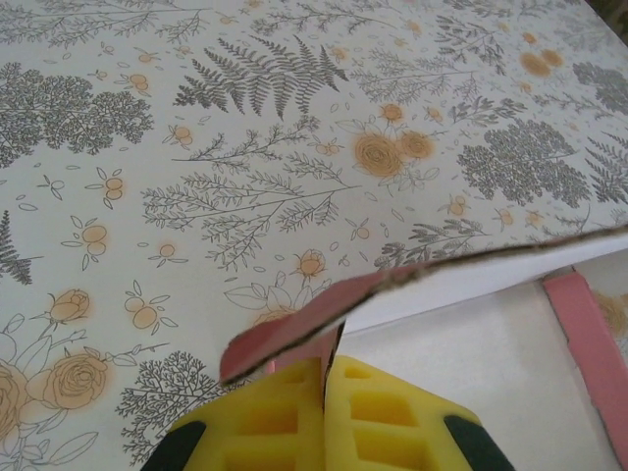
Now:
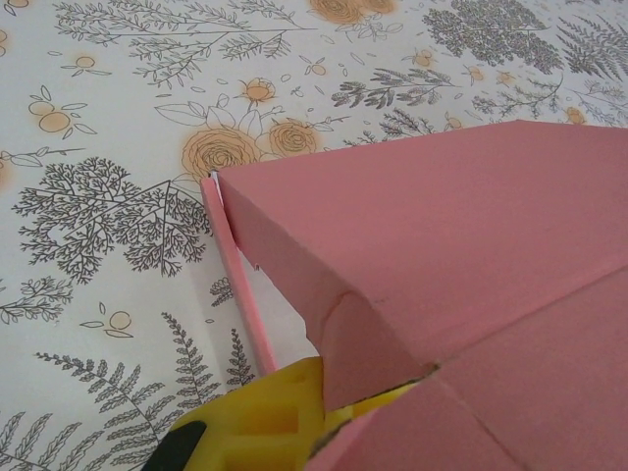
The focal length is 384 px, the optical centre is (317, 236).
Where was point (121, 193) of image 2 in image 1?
[199, 387]
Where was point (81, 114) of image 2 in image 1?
[165, 307]
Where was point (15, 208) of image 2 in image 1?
[117, 410]
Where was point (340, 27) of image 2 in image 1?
[383, 181]
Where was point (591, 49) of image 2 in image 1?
[618, 171]
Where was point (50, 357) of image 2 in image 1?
out of view
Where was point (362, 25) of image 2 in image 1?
[402, 174]
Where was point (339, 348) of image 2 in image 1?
moved
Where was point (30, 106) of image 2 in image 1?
[126, 303]
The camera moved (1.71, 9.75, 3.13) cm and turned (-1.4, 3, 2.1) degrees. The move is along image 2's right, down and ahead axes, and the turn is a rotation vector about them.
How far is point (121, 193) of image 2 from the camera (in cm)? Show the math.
Same point in image 1: (199, 387)
Lens distortion: small
With the camera's turn undone = (199, 387) rotated by (1.4, -3, -2.1) degrees = (183, 383)
Parallax in y = 383 - 193 = 190 px
Pixels from centre = 383 - 236 = 147 px
Depth = (focal length × move down - pixels from centre × move ahead) / parallax = (384 × 9.75 - 147 × 3.13) / 190 = (3744 - 460.11) / 190 = 3283.89 / 190 = 17.3 cm
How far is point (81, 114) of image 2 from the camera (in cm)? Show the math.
Same point in image 1: (165, 307)
Lens distortion: small
With the camera's turn undone = (165, 307) rotated by (1.4, -3, -2.1) degrees = (145, 305)
Parallax in y = 305 - 114 = 191 px
Pixels from centre = 305 - 236 = 69 px
Depth = (focal length × move down - pixels from centre × move ahead) / parallax = (384 × 9.75 - 69 × 3.13) / 191 = (3744 - 215.97) / 191 = 3528.03 / 191 = 18.5 cm
